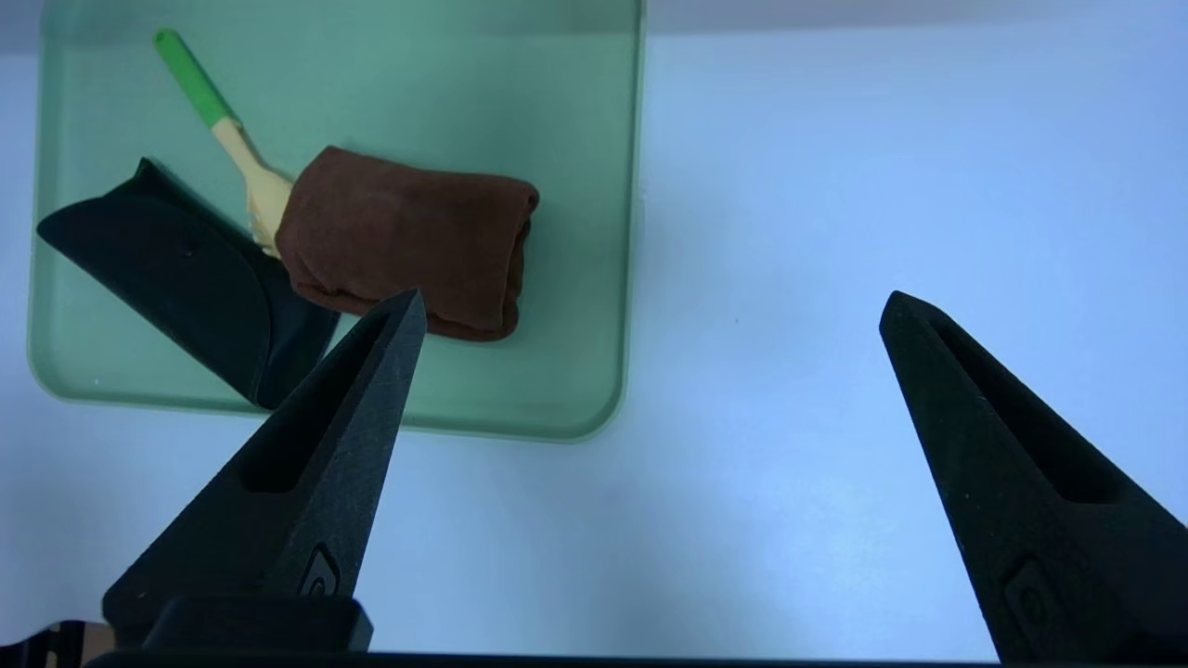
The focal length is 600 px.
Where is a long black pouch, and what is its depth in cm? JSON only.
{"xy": [146, 239], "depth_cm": 33.6}
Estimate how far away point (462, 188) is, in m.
0.285
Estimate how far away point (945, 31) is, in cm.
30.8
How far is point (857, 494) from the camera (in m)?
0.312
